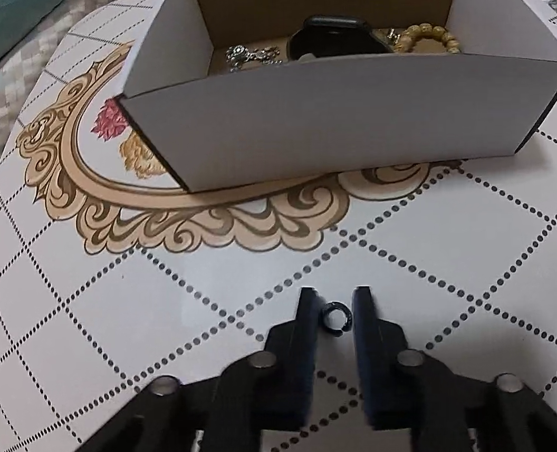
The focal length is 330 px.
Find a white cardboard box and give the pixel. If it isn't there, say 'none'.
(346, 123)
Which is nearer to us in this shot, the spot at pixel (348, 440) or the spot at pixel (438, 233)?
The spot at pixel (348, 440).
Find the patterned table. Give the pixel, then the depth in millimetres. If it isn't there, say 'none'.
(515, 223), 126 mm
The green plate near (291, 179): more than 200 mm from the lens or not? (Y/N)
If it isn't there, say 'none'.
none
